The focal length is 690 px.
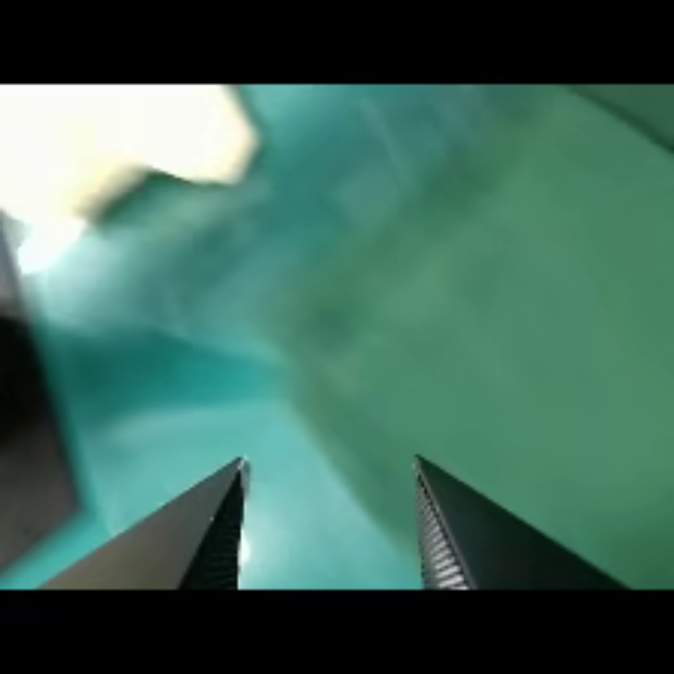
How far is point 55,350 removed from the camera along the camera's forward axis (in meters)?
0.52

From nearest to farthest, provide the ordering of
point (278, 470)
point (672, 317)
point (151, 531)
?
point (151, 531) < point (672, 317) < point (278, 470)

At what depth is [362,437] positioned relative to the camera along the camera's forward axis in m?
0.36

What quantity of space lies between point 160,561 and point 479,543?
5.8cm

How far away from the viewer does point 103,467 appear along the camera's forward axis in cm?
48.0

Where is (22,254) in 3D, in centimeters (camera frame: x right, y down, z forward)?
(-21.5, -9.6, 55.0)

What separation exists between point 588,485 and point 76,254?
0.38m

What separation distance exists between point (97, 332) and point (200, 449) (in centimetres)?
13.0

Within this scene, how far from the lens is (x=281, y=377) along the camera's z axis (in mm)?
390

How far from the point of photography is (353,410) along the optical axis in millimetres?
360

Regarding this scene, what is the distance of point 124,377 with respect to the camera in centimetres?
47.1

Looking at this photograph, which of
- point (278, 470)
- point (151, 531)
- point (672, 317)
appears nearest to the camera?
point (151, 531)

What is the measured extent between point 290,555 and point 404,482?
0.08 m

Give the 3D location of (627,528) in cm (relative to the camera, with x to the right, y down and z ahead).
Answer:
(13.5, 6.2, 27.9)

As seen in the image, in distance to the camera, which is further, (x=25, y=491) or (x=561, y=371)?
(x=25, y=491)

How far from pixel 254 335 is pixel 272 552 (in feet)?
0.41

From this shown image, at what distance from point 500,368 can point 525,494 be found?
2.26 inches

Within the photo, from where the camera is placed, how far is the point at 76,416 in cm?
50.0

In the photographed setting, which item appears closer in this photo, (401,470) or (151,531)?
(151,531)

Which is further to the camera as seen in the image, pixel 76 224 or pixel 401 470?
pixel 76 224

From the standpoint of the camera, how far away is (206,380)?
1.393 feet

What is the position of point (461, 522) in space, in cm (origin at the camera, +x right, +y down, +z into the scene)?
(3.4, 2.9, 13.7)

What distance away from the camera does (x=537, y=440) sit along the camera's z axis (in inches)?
11.91
